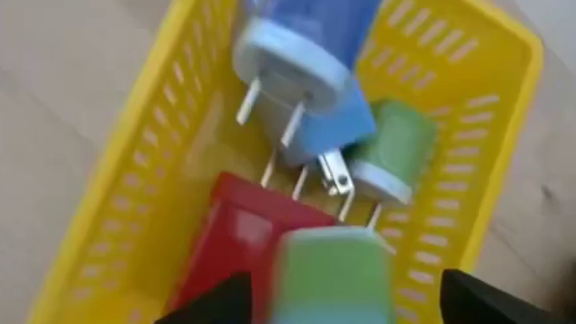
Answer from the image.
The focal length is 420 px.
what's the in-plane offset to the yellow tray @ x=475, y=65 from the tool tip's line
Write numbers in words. Fifty-one millimetres right, fifty-four millimetres up.
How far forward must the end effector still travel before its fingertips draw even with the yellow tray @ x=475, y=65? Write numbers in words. Seventy millimetres.
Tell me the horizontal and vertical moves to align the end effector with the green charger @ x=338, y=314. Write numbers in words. Four millimetres left, four millimetres down.
